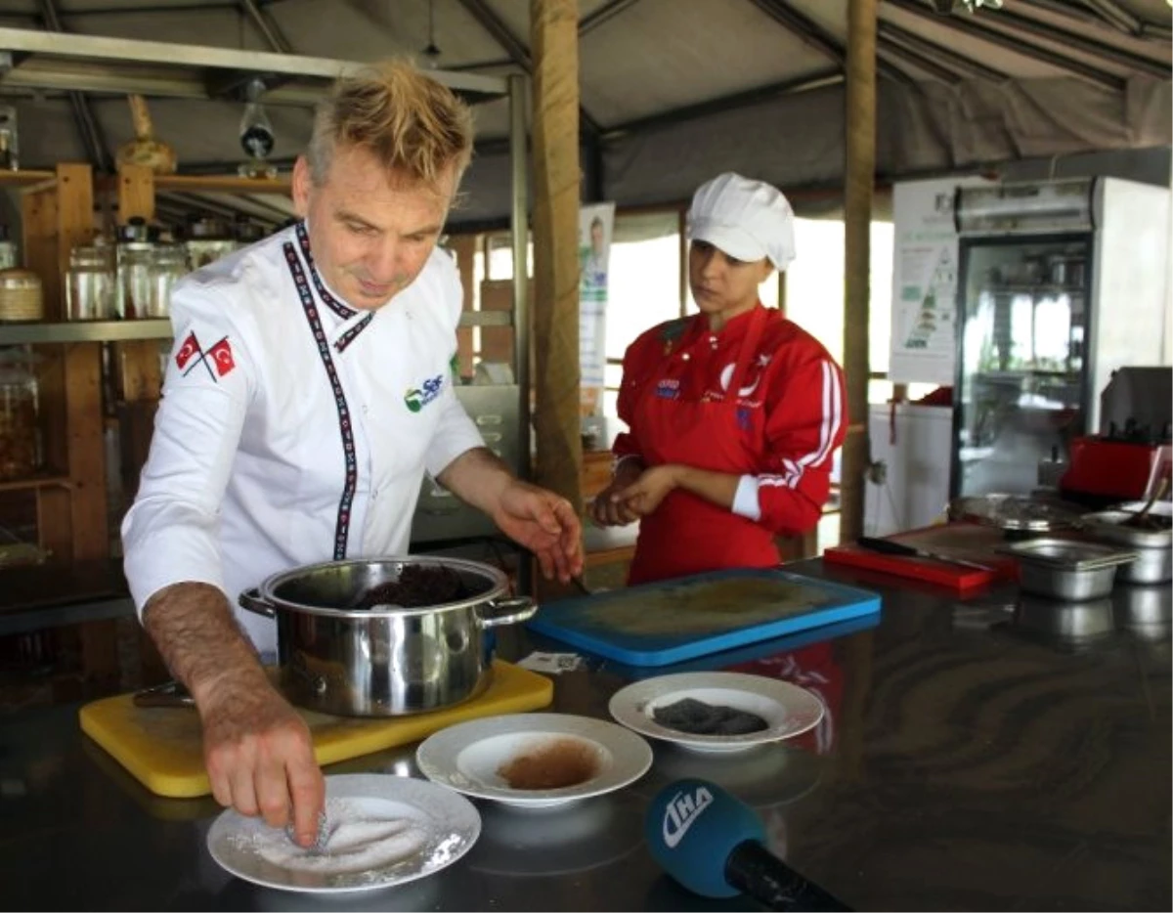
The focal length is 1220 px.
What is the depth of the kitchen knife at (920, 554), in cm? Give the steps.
Edge pixels: (863, 536), (987, 570)
Physical size across the line of sight: about 24.2 cm
Apparent size = sqrt((987 - 863)^2 + (570 - 536)^2) = 129 px
Depth = focal length * physical size / apparent size = 1220 * 24.2 / 129 = 228.9 cm
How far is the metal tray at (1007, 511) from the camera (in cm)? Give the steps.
Edge pixels: (950, 507), (1077, 518)
Physical size across the line of sight: about 27.4 cm
Apparent size = sqrt((1077 - 950)^2 + (518 - 507)^2) = 127 px
Depth = focal length * physical size / apparent size = 1220 * 27.4 / 127 = 263.2 cm
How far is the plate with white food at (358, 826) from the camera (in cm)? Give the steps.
Edge pixels: (206, 843), (482, 825)
Physical size across the line of sight: about 24.0 cm
Apparent size = sqrt((482 - 206)^2 + (843 - 825)^2) = 277 px
Depth = focal length * physical size / apparent size = 1220 * 24.0 / 277 = 105.7 cm
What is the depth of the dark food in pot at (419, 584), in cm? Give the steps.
Edge pixels: (362, 596), (469, 594)
Physical size across the line of sight: about 12.5 cm
Apparent size = sqrt((469 - 362)^2 + (596 - 594)^2) = 107 px
Depth = focal length * physical size / apparent size = 1220 * 12.5 / 107 = 142.5 cm
